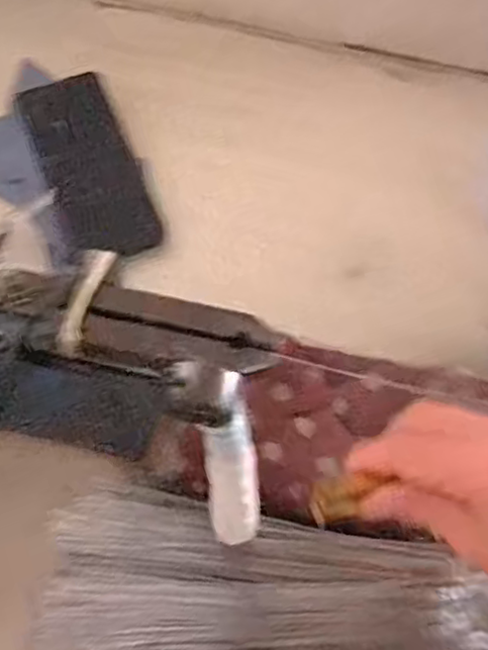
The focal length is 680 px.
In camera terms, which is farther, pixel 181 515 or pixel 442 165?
pixel 442 165

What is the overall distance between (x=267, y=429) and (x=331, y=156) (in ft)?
0.848

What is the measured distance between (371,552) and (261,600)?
75mm

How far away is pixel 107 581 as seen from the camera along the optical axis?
0.434m

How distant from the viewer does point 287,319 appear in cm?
55.8

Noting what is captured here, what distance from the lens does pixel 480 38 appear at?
650mm

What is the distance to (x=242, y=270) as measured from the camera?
0.561 meters

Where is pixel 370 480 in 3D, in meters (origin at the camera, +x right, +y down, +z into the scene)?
(0.060, 0.076, 0.346)

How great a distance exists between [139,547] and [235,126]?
35.7cm

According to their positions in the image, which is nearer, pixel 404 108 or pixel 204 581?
pixel 204 581

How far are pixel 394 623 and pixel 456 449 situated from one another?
0.566ft

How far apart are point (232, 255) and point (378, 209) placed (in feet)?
0.407

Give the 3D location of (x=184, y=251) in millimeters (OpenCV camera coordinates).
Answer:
(-50, -60, 554)

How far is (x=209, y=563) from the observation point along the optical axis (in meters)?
0.436

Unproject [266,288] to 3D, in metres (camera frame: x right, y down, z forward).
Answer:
(0.015, -0.029, 0.561)

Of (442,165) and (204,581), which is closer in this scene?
(204,581)

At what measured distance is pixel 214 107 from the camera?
0.598 metres

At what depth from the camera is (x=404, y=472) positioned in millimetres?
328

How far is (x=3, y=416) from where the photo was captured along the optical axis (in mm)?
452

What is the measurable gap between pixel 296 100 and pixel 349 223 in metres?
0.123

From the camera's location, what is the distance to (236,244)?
0.568 meters
